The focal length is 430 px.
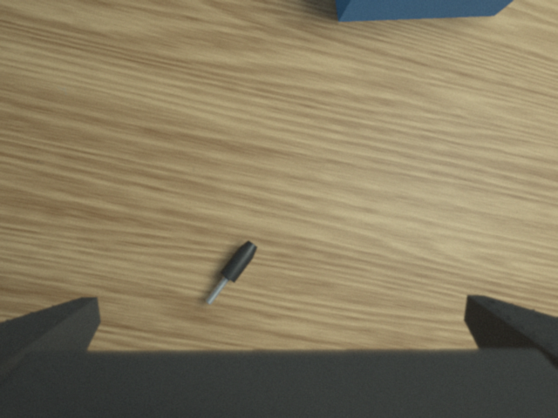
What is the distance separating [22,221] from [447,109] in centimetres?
26.8

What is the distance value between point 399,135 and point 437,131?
0.087 ft

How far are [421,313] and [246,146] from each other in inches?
5.95

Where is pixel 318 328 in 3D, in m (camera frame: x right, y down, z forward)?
(0.024, 0.072, 0.261)

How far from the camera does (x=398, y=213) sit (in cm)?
27.6

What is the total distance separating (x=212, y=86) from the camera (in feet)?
0.863

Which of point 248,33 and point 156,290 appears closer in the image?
point 156,290

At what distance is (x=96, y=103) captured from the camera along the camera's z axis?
0.251 metres

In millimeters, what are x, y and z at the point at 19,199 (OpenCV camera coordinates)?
(-143, -5, 240)

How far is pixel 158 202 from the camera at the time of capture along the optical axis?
252mm

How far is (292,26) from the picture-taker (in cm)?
27.5

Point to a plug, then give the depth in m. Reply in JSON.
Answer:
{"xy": [234, 267], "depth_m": 0.245}

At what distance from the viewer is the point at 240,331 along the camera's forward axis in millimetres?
253

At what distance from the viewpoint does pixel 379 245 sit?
0.892ft

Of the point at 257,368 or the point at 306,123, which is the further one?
the point at 306,123

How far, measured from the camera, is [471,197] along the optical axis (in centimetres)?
28.5

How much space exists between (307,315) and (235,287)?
46mm
